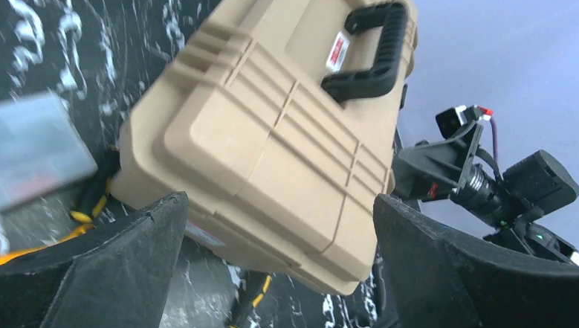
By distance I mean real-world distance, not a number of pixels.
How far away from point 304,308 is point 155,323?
41.4 centimetres

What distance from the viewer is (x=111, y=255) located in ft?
0.27

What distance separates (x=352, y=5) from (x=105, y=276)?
1.283 feet

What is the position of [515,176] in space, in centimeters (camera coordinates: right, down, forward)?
(29.4, 1.6, 41.9)

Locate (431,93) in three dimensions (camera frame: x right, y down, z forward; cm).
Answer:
(35.1, -17.5, 79.4)

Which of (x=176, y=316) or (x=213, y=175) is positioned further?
(x=176, y=316)

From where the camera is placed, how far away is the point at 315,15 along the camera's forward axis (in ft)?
1.10

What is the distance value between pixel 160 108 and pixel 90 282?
165 millimetres

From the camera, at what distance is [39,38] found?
1.113ft

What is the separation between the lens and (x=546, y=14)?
62.2cm

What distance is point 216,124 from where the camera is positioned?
20.9cm

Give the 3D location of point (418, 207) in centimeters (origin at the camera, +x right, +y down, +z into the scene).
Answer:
(31.6, 10.7, 78.7)

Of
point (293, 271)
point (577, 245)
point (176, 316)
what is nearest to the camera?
point (293, 271)

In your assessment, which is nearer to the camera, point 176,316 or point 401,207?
point 401,207

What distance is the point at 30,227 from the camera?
29.9 cm

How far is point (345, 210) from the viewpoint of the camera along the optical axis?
0.27 m

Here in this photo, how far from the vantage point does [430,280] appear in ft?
0.30

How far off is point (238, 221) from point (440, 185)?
0.911 ft

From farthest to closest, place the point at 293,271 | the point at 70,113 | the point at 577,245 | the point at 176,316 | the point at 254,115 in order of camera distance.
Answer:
1. the point at 577,245
2. the point at 176,316
3. the point at 70,113
4. the point at 293,271
5. the point at 254,115

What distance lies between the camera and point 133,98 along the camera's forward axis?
1.286 ft

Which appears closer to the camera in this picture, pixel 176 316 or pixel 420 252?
pixel 420 252

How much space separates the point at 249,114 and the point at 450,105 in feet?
2.24

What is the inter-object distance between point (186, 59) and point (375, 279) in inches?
20.98
